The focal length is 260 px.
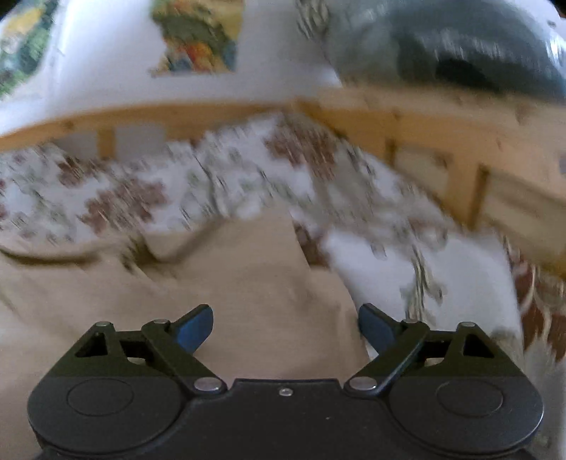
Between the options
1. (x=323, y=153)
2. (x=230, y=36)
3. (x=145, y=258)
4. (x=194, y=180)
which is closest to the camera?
(x=145, y=258)

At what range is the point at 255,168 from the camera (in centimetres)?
42.1

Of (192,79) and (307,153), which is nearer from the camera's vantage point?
(307,153)

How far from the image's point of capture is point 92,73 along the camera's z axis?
1.493 feet

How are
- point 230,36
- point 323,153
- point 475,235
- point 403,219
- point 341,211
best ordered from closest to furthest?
point 475,235
point 403,219
point 341,211
point 323,153
point 230,36

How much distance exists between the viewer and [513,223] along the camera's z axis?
250mm

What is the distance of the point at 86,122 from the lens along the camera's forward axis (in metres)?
0.47

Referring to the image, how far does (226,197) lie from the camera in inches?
14.72

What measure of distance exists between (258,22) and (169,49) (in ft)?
0.86

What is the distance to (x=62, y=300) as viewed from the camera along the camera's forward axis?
16.2 centimetres

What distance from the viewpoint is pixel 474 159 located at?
27.2cm

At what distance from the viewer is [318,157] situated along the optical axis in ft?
1.52

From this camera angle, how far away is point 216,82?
0.61m

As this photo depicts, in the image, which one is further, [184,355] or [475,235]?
[475,235]

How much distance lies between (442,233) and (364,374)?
18.2 centimetres

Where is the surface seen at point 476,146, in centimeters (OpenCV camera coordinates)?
(25.0, -12.9, 26.5)

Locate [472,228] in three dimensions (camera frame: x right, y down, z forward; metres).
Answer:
(0.259, -0.022, 0.304)

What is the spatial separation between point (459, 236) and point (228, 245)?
0.21m

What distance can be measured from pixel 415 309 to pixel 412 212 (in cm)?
19.6

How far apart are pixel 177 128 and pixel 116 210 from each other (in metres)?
0.32

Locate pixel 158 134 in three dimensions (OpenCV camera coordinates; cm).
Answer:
(-32.1, -27.4, 56.9)

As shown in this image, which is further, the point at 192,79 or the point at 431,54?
the point at 192,79

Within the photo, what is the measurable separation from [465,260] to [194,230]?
0.27 m
